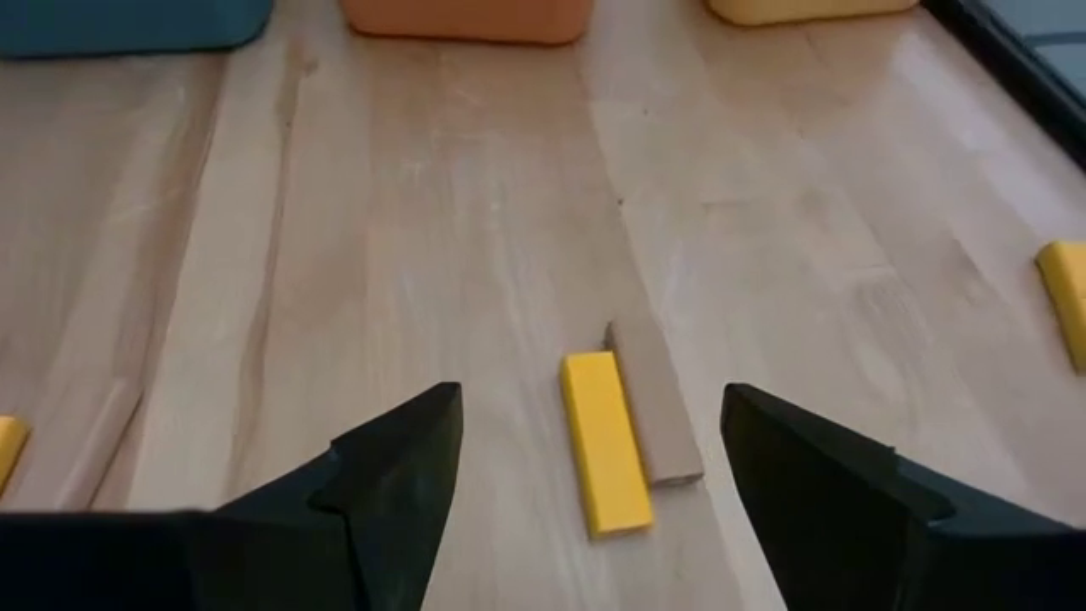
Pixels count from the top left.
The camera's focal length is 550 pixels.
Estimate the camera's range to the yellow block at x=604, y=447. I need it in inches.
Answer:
9
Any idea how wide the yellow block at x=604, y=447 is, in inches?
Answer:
1
